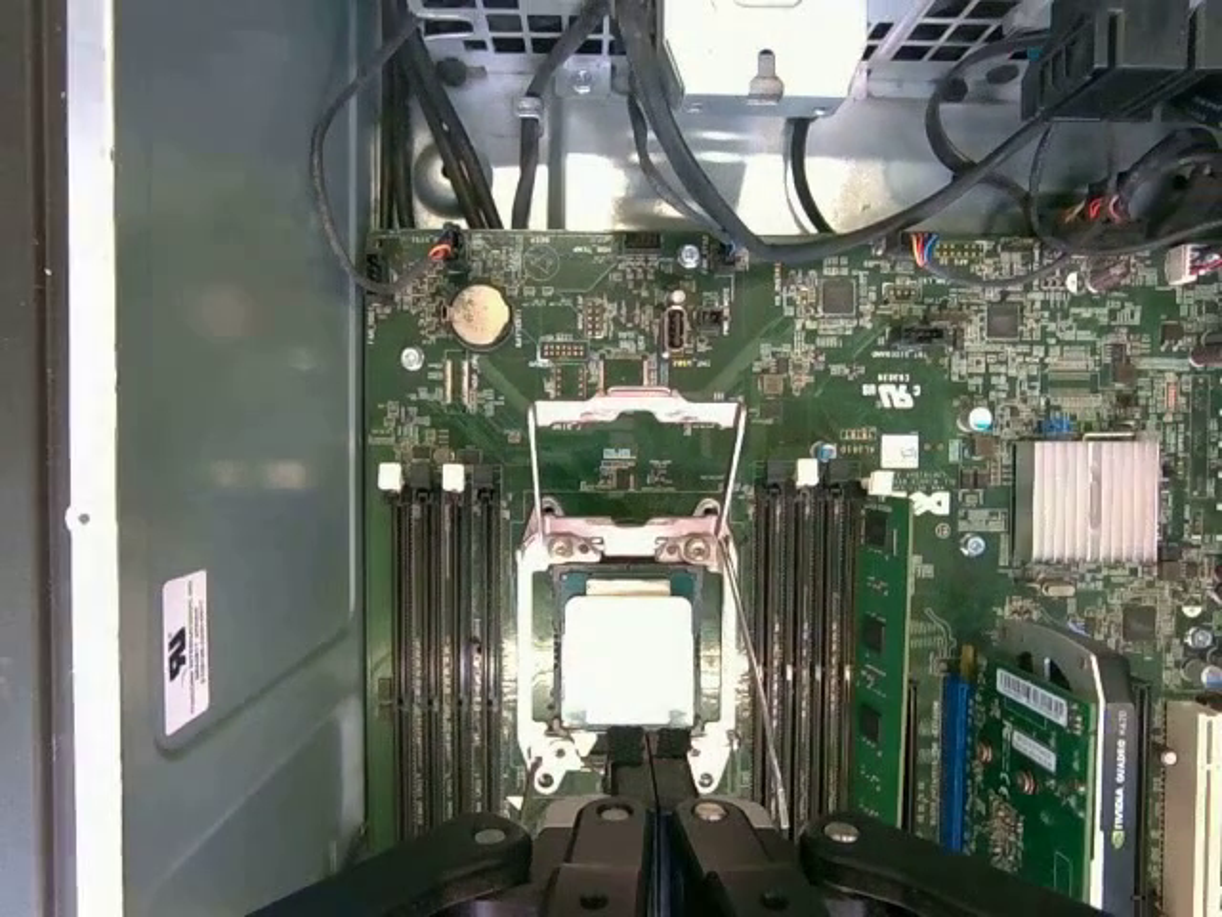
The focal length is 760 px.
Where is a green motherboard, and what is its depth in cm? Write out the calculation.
Location: (898, 390)
Edge pixels: (777, 809), (802, 267)
Size in pixels = sqrt((802 - 777)**2 + (809 - 267)**2) = 543 px
Actual size ~ 18.7 cm
Distance = focal length * actual size / size in pixels = 760 * 18.7 / 543 = 26.2 cm
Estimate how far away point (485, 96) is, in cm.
27.3
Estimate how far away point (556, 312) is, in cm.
25.9
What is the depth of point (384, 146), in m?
0.27
